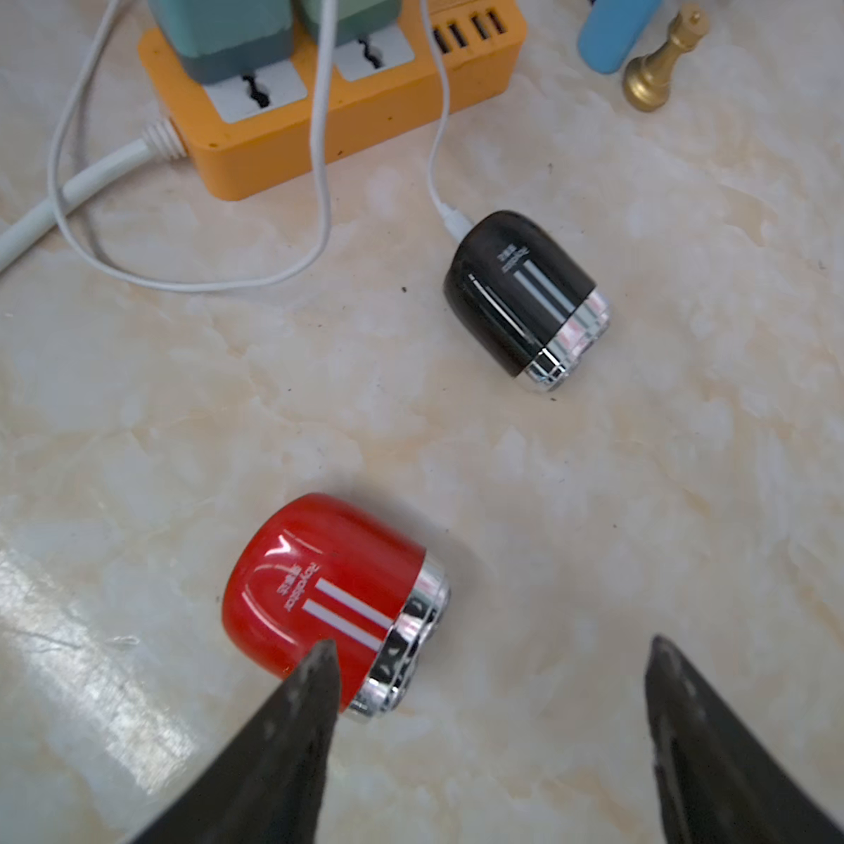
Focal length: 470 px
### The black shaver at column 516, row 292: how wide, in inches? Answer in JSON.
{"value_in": 2.6}

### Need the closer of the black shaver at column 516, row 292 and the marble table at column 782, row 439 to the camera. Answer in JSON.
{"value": "black shaver"}

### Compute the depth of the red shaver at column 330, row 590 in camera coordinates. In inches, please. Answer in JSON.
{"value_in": 6.1}

